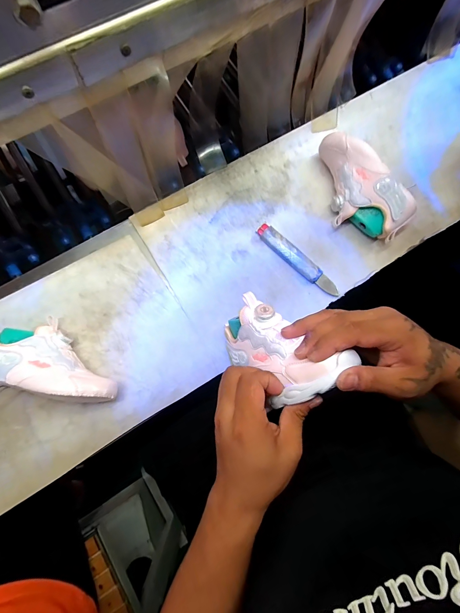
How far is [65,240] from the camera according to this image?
512 millimetres

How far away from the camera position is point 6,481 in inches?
15.17

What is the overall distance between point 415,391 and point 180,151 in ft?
1.647

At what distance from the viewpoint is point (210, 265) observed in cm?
46.2

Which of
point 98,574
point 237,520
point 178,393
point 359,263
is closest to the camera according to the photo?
point 237,520

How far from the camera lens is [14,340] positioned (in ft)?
1.278

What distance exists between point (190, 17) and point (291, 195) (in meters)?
0.272

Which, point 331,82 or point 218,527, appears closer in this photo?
point 218,527

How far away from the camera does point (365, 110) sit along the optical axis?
1.726ft

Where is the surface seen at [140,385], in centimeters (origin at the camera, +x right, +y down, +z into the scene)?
(-13.1, 11.5, 42.1)

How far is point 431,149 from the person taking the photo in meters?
0.518

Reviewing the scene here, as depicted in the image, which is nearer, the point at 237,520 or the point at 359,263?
the point at 237,520

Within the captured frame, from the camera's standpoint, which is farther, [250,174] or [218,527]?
[250,174]

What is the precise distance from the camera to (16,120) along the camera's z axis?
275 millimetres

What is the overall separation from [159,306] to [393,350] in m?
0.320

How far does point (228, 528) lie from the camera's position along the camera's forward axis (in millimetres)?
264

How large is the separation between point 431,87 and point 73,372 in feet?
2.564

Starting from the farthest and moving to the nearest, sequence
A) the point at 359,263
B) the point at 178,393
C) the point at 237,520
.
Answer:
the point at 359,263, the point at 178,393, the point at 237,520

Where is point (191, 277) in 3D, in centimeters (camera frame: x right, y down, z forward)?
(-6.1, -4.5, 45.6)

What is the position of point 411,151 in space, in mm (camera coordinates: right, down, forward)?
(327, -279, 517)

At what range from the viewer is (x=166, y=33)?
0.280 m

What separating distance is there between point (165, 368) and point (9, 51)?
0.366m

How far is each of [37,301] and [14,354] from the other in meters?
0.103
